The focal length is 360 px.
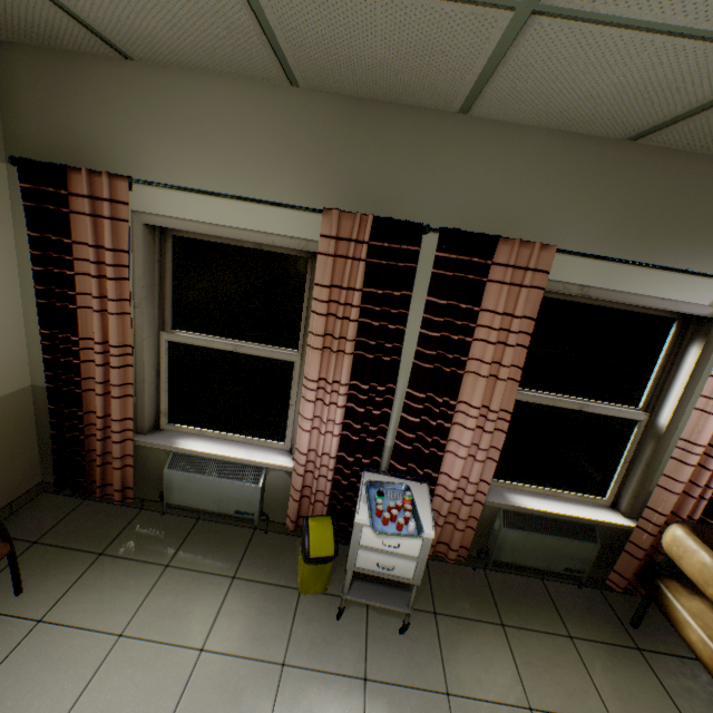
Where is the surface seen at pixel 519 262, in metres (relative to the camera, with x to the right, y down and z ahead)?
(1.03, -0.59, 2.25)

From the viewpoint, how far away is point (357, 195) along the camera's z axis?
2.31m

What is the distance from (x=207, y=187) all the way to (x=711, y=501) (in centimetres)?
419

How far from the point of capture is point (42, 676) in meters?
1.92

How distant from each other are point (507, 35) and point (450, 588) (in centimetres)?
341

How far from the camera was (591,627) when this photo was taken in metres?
2.70

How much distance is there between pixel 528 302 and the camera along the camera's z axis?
233 cm

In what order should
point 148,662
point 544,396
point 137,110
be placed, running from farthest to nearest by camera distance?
1. point 544,396
2. point 137,110
3. point 148,662

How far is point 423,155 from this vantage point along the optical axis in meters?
2.23

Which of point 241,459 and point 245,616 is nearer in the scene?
point 245,616

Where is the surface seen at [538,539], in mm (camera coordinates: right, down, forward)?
(1446, 1455, 2830)

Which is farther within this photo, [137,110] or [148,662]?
[137,110]

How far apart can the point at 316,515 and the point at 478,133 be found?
279 cm

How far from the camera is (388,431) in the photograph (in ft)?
9.11

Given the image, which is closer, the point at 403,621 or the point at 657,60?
the point at 657,60

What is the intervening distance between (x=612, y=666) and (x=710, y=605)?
769 millimetres

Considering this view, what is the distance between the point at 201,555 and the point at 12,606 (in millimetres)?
1080

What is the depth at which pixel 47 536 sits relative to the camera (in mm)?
2711

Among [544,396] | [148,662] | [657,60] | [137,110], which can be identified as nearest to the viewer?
[657,60]

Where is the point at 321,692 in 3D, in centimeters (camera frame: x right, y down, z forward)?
(-20, 193, 204)

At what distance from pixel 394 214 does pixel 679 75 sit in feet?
4.56

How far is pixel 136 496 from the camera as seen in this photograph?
309cm

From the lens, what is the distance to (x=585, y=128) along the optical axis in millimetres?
2041
